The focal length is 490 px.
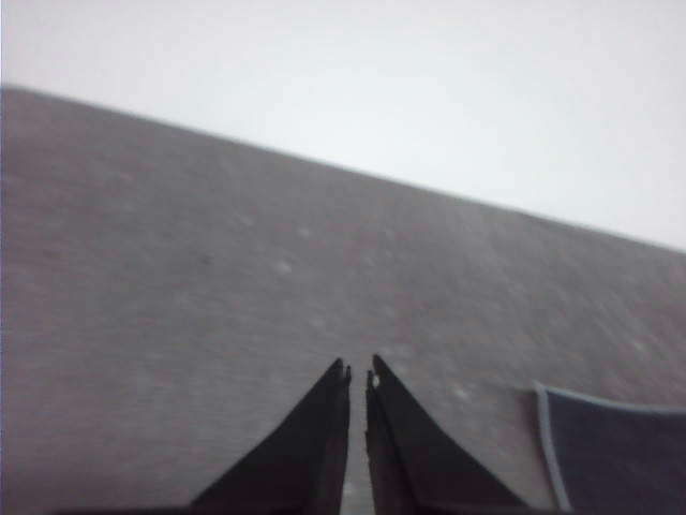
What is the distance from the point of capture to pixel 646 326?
62.2cm

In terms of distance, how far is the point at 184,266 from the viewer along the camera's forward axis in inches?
18.22

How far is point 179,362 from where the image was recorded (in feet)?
1.241

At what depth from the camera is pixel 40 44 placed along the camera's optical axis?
23.95 inches

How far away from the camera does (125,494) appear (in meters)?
0.294

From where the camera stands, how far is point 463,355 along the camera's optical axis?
0.479 m

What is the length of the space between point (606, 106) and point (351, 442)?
59.0cm

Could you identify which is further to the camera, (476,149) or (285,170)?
(476,149)

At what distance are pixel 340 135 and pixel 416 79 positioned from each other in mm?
129

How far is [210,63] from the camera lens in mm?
632

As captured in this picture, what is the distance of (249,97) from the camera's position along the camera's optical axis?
2.163 ft

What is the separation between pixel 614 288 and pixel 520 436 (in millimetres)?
353

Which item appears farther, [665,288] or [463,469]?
[665,288]

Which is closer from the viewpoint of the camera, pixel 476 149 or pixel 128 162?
pixel 128 162

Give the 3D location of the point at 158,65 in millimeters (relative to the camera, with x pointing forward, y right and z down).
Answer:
(631, -256, -246)

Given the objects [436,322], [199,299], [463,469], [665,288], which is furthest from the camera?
[665,288]

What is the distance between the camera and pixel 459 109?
68.0cm

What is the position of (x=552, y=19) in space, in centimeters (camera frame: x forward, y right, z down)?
(61.5, 24.6, -29.8)

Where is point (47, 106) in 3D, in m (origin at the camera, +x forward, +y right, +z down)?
(0.621, -0.392, -0.190)

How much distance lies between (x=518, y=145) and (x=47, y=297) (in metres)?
0.614

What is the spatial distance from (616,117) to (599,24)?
13.7 cm

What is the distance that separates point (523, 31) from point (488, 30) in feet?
0.149

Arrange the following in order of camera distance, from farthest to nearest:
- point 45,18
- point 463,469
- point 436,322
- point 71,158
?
point 45,18 > point 71,158 > point 436,322 > point 463,469
